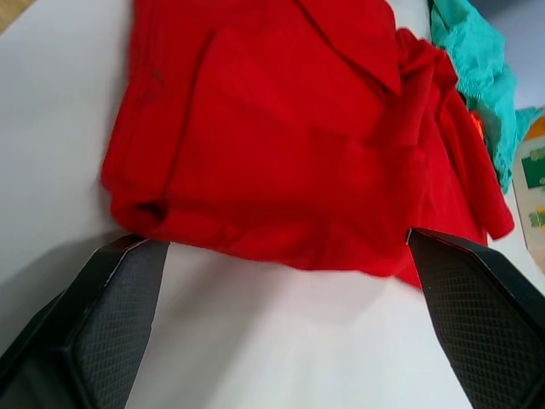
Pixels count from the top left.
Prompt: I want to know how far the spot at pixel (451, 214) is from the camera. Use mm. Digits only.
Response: 265

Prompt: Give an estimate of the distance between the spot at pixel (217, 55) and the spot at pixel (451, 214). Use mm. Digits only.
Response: 227

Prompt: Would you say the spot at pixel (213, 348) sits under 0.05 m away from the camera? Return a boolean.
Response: False

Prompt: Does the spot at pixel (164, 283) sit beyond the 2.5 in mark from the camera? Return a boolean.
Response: True

